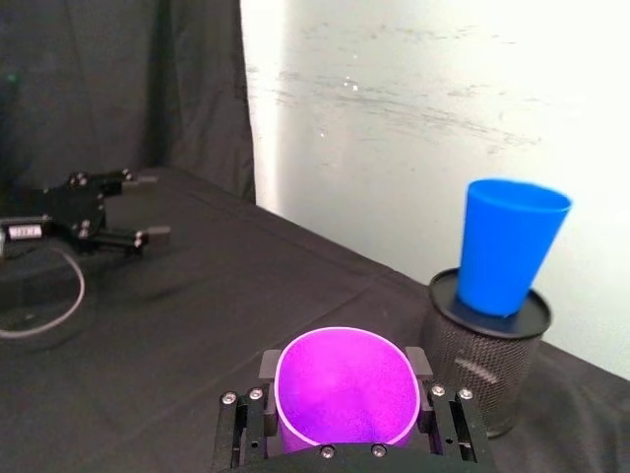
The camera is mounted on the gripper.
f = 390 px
(1) In this picture, how far from the camera is the spot at [521, 411] (mm)? Return JSON.
Solution: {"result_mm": 308}
(2) Depth of the spot at [157, 125] from the viewer (mm)? Return JSON.
Solution: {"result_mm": 837}
(3) Which one is more in the foreground, the spot at [579, 270] or the spot at [91, 371]? Return JSON.
Solution: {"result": "spot at [91, 371]"}
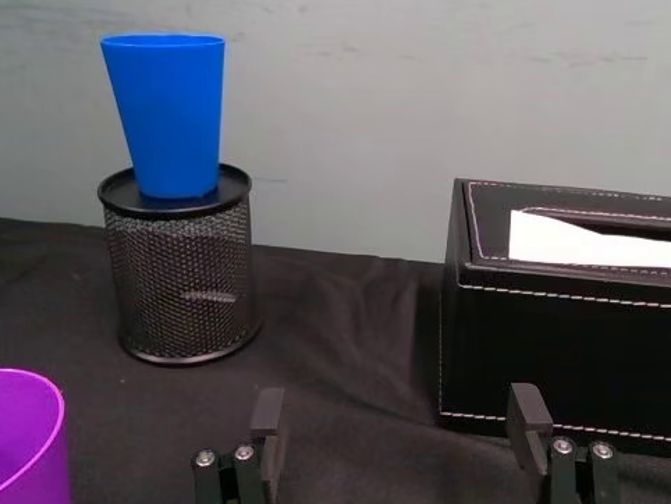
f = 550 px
(4) In this picture, how far from the camera is the spot at [261, 301] (mm)? Return JSON.
Solution: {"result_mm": 387}
(5) Depth of the spot at [75, 430] from the viewer (mm)? Return JSON.
Solution: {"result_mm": 277}
(6) Which one is more in the foreground, the spot at [545, 169] or the spot at [241, 197]? Return JSON.
Solution: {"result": "spot at [241, 197]"}
